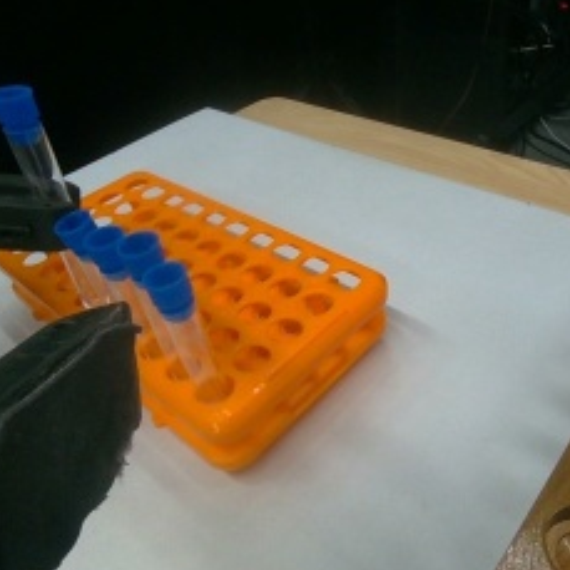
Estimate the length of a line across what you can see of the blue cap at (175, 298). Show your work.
Real size: about 2.2 cm
Edge pixels: (158, 264), (185, 318)
Size in the image = sqrt((185 - 158)^2 + (318 - 264)^2) = 60 px
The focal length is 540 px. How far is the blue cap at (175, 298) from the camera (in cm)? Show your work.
Depth = focal length * real size / size in the image = 540 * 2.2 / 60 = 19.8 cm
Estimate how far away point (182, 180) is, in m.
0.498
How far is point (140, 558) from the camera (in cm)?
23.6
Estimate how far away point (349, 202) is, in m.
0.438
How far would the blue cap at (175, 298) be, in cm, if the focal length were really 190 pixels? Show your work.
Depth = focal length * real size / size in the image = 190 * 2.2 / 60 = 7.0 cm
